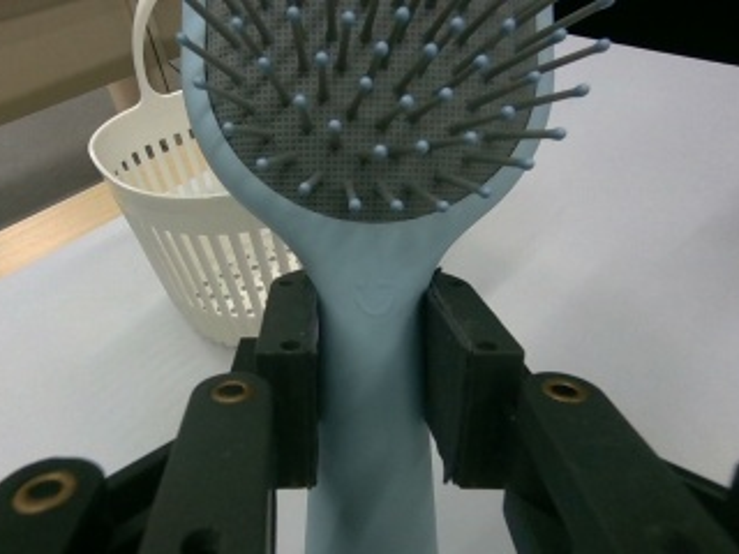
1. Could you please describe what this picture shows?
A black gripper holds a light blue hairbrush by its handle above a white surface, with a cream slotted plastic basket behind it.
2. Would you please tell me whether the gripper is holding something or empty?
It is holding something.
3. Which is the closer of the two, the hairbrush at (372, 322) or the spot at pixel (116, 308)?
hairbrush at (372, 322)
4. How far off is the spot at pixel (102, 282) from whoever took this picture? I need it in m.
0.298
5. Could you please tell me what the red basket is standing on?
A white surface, but the basket is cream.
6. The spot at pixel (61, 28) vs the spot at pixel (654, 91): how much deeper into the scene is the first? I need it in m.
0.849
